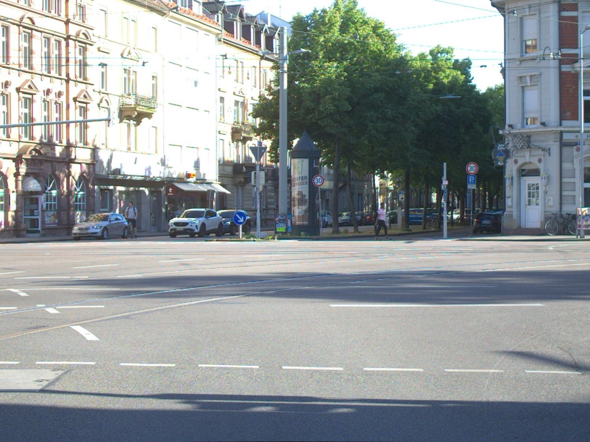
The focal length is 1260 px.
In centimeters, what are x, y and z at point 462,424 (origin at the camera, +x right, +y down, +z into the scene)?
(113, 136, 852)

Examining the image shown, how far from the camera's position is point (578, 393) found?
9.86 metres

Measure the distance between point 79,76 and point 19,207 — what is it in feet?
33.1

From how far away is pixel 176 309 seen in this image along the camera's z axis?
1630 centimetres

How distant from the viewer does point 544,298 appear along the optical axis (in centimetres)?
1849

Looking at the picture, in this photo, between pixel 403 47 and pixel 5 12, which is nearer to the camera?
pixel 5 12

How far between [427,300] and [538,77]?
42.6 meters

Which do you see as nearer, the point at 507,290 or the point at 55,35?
the point at 507,290

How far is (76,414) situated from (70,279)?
46.2 ft

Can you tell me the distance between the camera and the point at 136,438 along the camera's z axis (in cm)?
785

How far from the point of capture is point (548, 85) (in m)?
58.6

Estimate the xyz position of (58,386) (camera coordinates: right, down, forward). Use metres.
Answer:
(-1.79, 1.25, 9.54)

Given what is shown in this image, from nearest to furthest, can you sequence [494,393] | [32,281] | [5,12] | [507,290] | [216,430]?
1. [216,430]
2. [494,393]
3. [507,290]
4. [32,281]
5. [5,12]

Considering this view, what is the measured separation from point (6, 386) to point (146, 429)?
2018 millimetres

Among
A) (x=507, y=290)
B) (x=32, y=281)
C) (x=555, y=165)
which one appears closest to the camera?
(x=507, y=290)

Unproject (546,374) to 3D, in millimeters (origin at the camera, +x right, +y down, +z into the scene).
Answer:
(2157, 1311, 10850)

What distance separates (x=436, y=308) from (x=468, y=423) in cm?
842

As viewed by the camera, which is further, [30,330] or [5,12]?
[5,12]

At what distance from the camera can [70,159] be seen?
237 feet

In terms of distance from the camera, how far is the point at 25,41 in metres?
67.4

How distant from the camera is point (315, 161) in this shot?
6501 centimetres

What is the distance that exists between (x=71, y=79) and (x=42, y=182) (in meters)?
7.48

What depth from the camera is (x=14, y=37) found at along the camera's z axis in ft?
218
